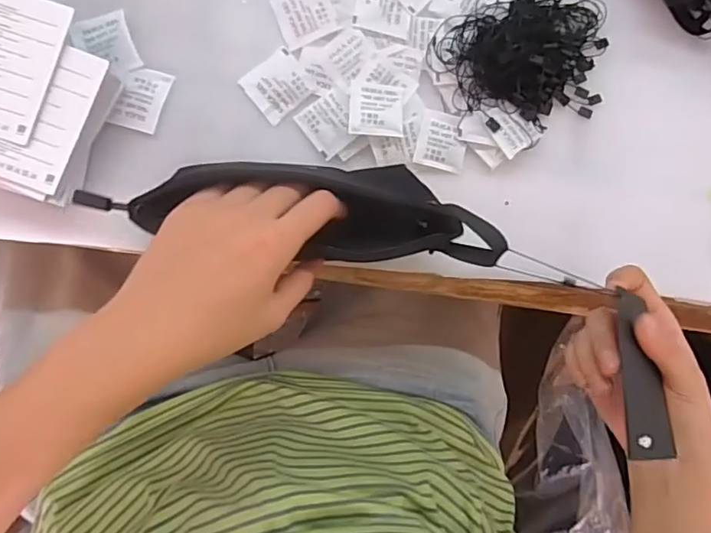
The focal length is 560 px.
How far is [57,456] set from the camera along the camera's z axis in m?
0.291

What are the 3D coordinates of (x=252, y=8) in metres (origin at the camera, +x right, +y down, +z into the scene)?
(-0.073, -0.186, 0.389)

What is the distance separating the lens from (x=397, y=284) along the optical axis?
0.419 metres

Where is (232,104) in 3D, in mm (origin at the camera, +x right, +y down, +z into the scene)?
(-85, -115, 391)

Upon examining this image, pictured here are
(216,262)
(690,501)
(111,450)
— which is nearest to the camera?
(216,262)

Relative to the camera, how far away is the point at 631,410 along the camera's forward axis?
288mm

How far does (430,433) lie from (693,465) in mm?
188

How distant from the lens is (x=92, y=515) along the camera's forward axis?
422 millimetres

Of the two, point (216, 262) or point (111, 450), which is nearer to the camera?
point (216, 262)

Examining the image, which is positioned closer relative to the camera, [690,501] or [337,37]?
[690,501]

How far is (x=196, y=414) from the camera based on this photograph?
1.509 ft

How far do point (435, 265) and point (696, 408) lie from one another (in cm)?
19.2

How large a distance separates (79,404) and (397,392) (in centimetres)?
26.0

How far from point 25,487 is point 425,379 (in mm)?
288

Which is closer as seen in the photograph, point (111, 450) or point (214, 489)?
point (214, 489)

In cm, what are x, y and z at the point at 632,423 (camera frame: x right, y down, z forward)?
(14.5, 8.1, 28.8)

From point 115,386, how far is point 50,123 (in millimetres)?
179

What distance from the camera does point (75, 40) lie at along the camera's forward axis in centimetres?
38.6

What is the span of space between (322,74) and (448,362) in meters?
0.269

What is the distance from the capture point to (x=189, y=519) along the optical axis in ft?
1.190

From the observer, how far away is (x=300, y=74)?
0.392 meters

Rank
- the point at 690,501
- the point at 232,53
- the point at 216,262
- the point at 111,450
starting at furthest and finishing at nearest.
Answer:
the point at 111,450
the point at 232,53
the point at 690,501
the point at 216,262

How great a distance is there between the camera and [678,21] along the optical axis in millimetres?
409
